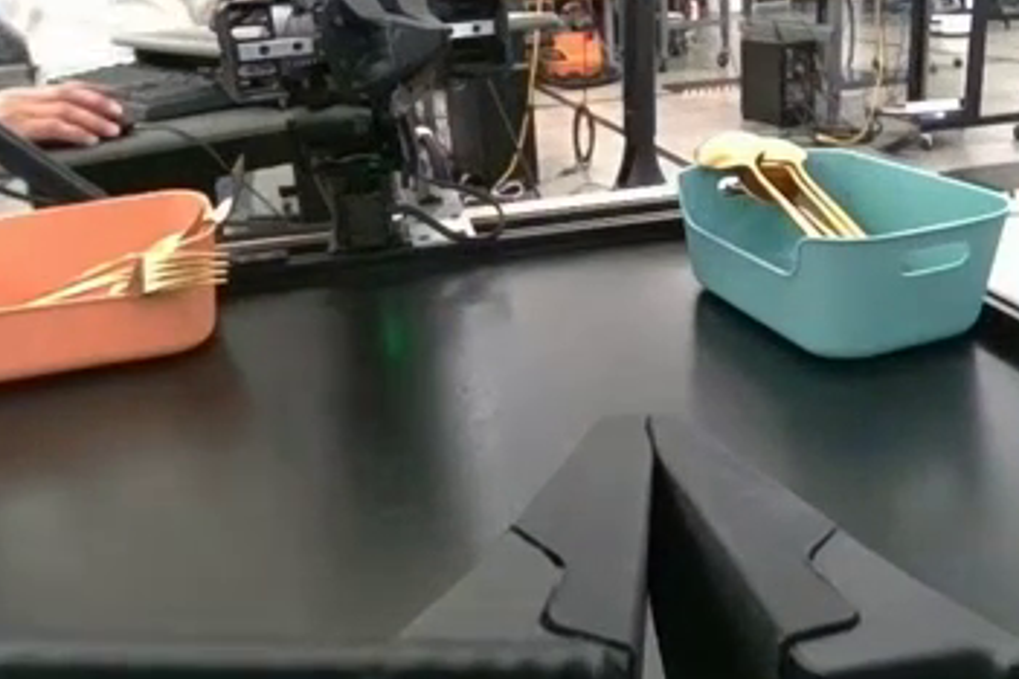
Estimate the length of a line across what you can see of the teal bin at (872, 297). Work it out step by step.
True size ≈ 19.6 cm
Edges: (682, 211), (982, 293)
Size in the image = √((982 - 682)² + (293 - 211)²) = 311 px
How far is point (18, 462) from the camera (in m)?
0.464
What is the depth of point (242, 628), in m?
0.344
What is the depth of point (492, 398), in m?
0.498
